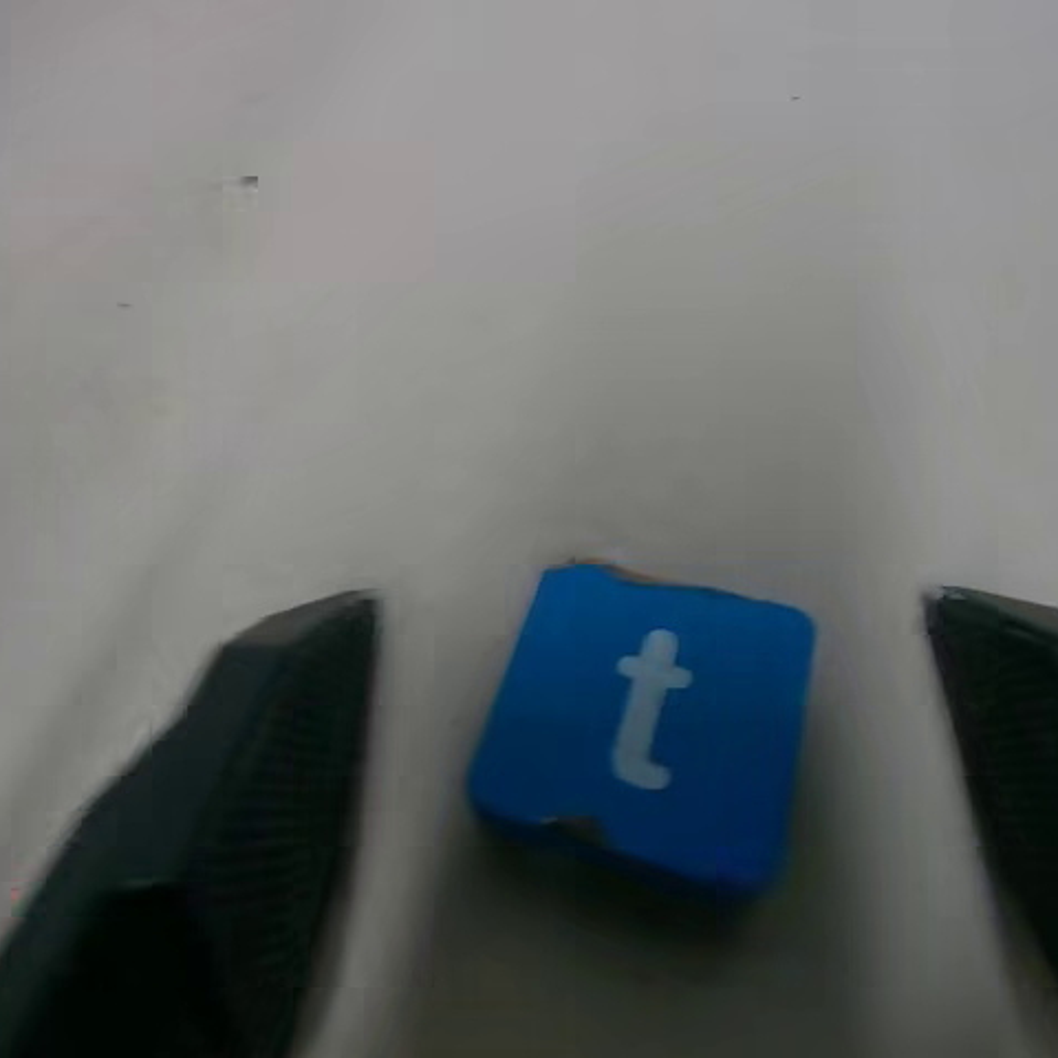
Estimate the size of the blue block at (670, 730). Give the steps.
Physical span ≈ 3.0 cm
Edges: (502, 688), (797, 762)
Span in pixels = sqrt((797 - 502)^2 + (762 - 688)^2) = 304 px
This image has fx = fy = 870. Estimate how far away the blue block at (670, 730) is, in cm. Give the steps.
Distance from the camera = focal length * physical span / span in pixels = 870 * 3.0 / 304 = 8.6 cm
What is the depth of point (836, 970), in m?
0.084
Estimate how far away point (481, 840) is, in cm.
9.3
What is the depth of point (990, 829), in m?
0.089
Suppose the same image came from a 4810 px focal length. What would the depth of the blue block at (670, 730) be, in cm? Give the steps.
Distance from the camera = focal length * physical span / span in pixels = 4810 * 3.0 / 304 = 47.5 cm
